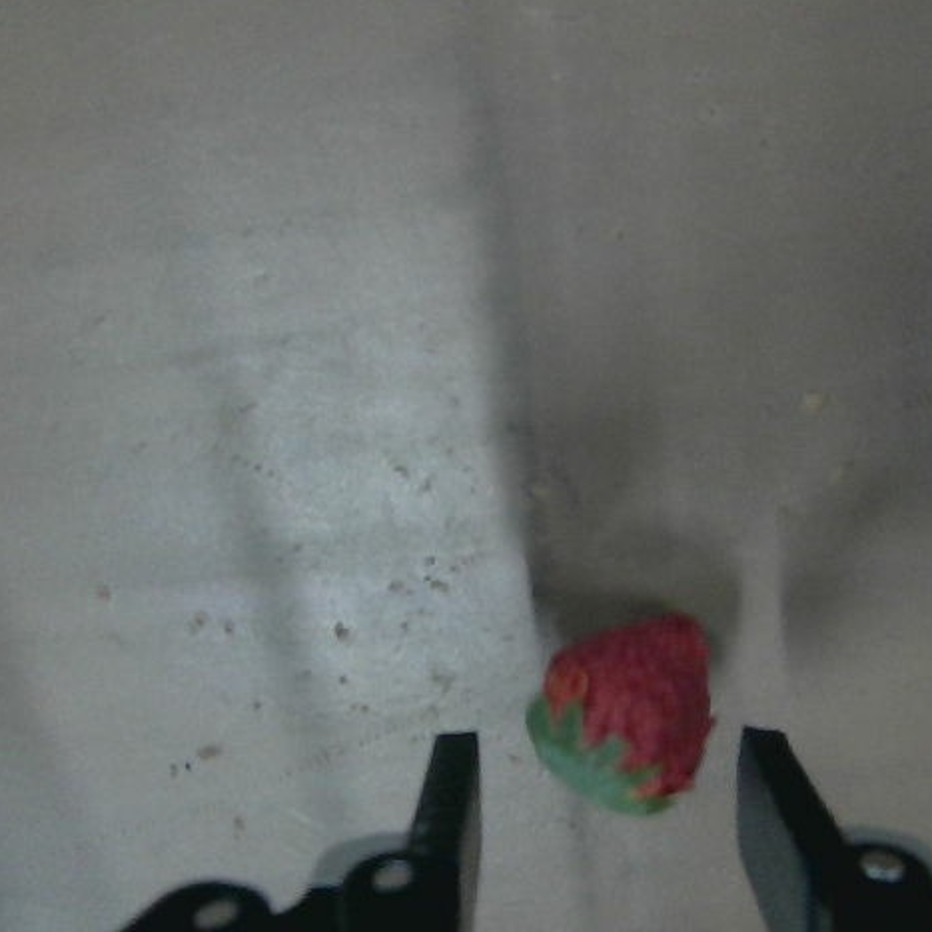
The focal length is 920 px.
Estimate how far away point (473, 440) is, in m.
0.165
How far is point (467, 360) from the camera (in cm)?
16.1
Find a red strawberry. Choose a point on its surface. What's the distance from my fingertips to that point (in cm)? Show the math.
Where the fingertips would meet: pixel (609, 793), depth ≈ 16.0 cm
Red strawberry: pixel (621, 723), depth ≈ 15.7 cm
Ahead = object depth − fingertip depth = 15.7 − 16.0 = -0.3 cm
Right of the fingertips ≈ 0.2 cm
Down from the fingertips ≈ -1.3 cm
Straight-line distance = √(ahead² + right² + down²) = √((-0.3)² + 0.2² + (-1.3)²) = 1.3 cm
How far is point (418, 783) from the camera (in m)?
0.188
